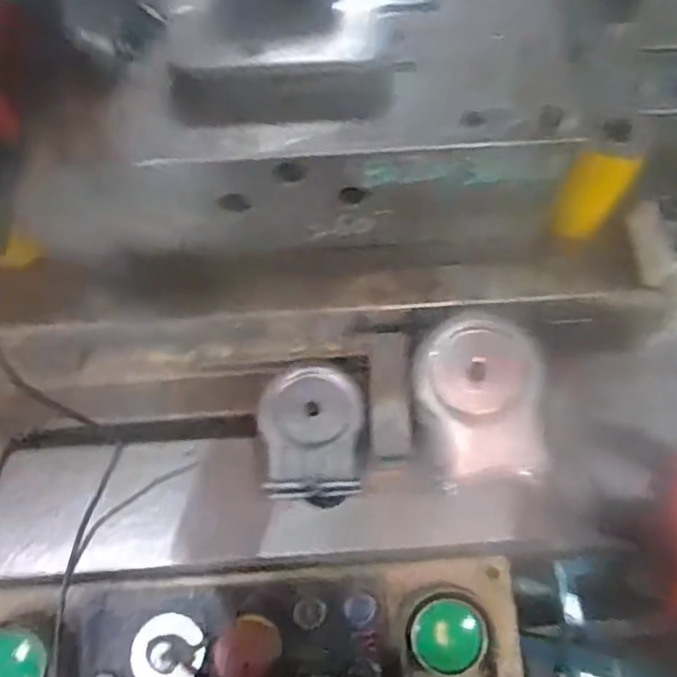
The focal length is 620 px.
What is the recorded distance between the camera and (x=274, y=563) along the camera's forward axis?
558mm

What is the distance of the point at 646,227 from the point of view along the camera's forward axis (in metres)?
0.500

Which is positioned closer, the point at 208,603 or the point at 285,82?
the point at 285,82

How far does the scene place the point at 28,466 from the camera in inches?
22.97

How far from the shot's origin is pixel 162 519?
565 millimetres

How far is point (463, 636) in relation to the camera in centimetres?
59.6

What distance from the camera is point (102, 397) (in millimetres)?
590

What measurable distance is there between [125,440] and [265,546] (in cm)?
16.7

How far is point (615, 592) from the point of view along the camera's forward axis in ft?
2.913

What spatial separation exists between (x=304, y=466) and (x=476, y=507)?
173mm

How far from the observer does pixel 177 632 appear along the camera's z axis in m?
0.578

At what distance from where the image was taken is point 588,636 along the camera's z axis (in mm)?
896

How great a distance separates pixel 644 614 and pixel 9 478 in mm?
841

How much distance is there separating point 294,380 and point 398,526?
0.174m

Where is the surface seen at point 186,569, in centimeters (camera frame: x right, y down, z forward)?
(-14.0, 21.3, 55.5)

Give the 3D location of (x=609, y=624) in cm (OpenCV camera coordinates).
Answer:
(40.4, 42.8, 88.4)

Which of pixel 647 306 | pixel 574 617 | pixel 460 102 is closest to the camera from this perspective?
pixel 460 102

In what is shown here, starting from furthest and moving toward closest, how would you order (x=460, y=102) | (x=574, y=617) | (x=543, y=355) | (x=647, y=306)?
1. (x=574, y=617)
2. (x=543, y=355)
3. (x=647, y=306)
4. (x=460, y=102)

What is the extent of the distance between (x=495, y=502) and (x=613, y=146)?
1.046ft

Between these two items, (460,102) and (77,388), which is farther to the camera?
(77,388)

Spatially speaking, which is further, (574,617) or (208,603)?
(574,617)

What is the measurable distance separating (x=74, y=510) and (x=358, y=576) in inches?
10.74

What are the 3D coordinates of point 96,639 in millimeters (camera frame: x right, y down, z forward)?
(-234, 292, 579)
